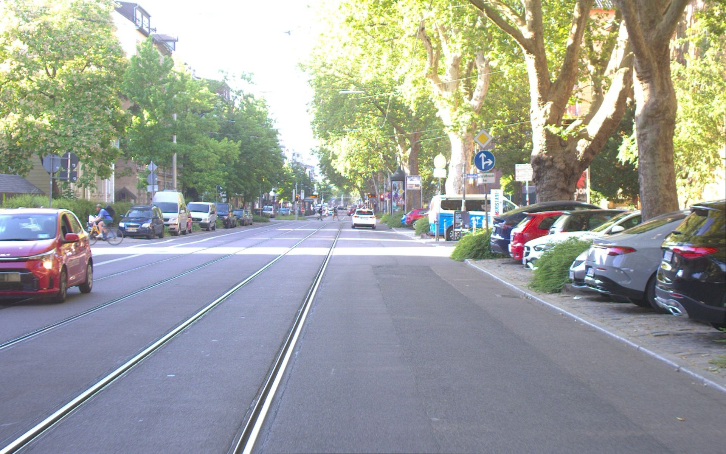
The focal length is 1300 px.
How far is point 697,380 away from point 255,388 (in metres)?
4.30

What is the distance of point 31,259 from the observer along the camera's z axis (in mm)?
19933

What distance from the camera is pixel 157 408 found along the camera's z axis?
987 centimetres

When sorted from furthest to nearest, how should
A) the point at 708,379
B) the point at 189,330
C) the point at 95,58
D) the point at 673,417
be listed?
the point at 95,58
the point at 189,330
the point at 708,379
the point at 673,417

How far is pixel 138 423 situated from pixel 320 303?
39.0ft

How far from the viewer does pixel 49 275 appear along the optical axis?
19950mm

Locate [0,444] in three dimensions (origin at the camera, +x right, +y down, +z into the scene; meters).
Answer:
(-2.31, 1.42, 8.33)

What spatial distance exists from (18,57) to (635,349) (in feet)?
204

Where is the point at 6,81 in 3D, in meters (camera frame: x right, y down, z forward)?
(-18.73, -7.41, 68.47)

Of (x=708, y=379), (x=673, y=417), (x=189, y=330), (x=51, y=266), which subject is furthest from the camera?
(x=51, y=266)

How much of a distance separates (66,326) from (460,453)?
9451 mm

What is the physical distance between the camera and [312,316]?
18.5 m

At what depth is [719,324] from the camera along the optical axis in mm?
13800

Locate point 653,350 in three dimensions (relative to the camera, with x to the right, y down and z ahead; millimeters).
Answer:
(3257, 1410, 14419)

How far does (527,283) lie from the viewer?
26494 millimetres

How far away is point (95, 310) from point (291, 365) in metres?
6.83

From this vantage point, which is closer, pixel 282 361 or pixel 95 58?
pixel 282 361

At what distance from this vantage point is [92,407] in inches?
399

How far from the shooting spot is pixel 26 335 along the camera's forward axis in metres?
15.3

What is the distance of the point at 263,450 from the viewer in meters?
8.11

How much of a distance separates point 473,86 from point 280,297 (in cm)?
5133

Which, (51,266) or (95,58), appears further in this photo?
(95,58)

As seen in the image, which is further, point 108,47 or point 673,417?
point 108,47
